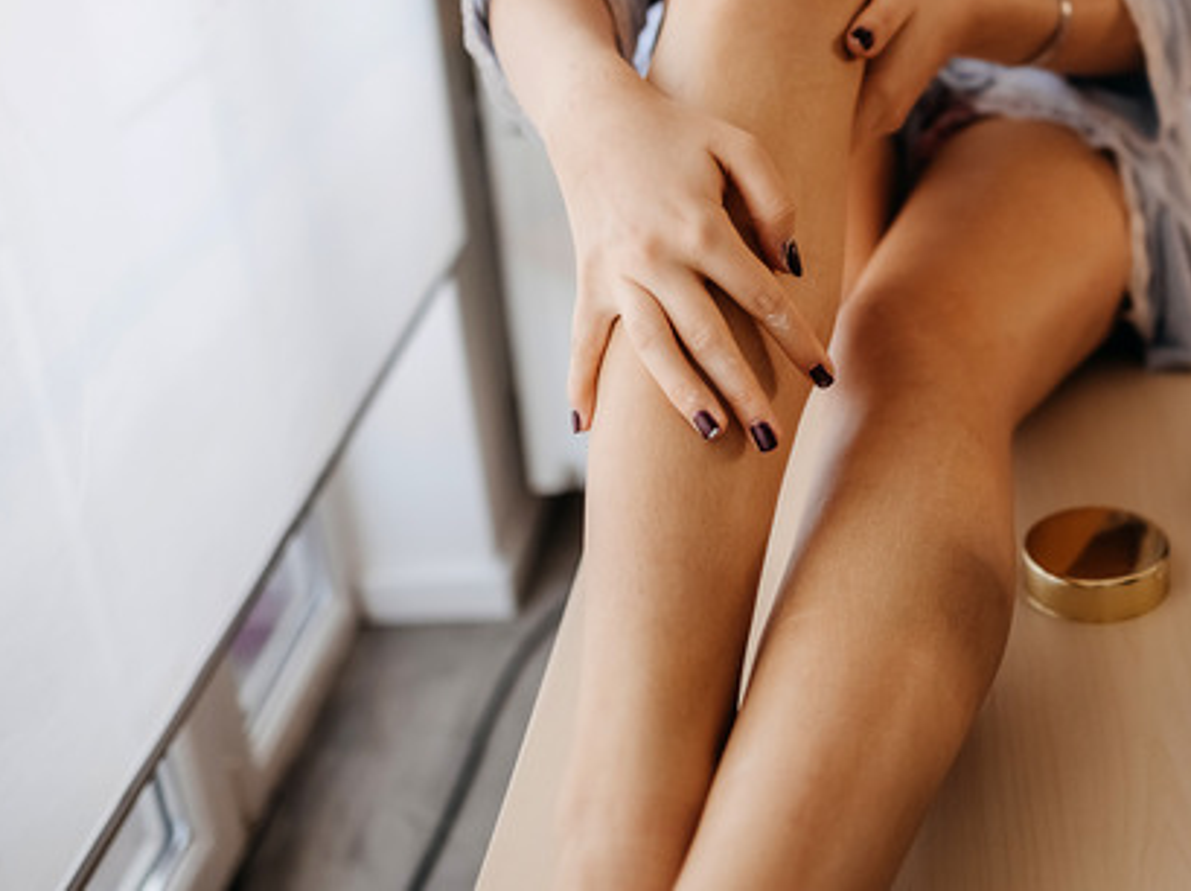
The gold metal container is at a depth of 4.1 feet.
